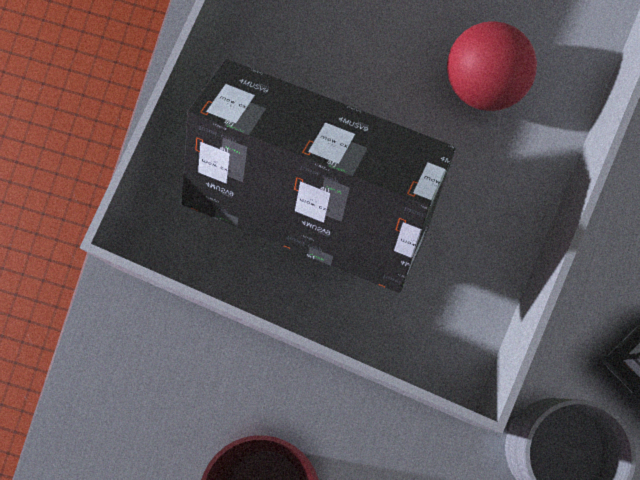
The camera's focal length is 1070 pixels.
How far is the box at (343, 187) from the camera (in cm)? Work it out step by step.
True size ≈ 16.8 cm
Opposite edges: (186, 127), (430, 221)
Apparent size = √((430 - 186)² + (221 - 127)²) = 261 px
Distance from the camera = focal length × true size / apparent size = 1070 × 16.8 / 261 = 68.9 cm
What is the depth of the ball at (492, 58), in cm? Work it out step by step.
True size ≈ 6.5 cm
Opposite edges: (492, 21), (492, 110)
Apparent size = 110 - 21 = 89 px
Distance from the camera = focal length × true size / apparent size = 1070 × 6.5 / 89 = 78.1 cm
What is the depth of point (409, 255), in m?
0.70
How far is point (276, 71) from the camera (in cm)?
84.0
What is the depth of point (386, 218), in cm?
68.0
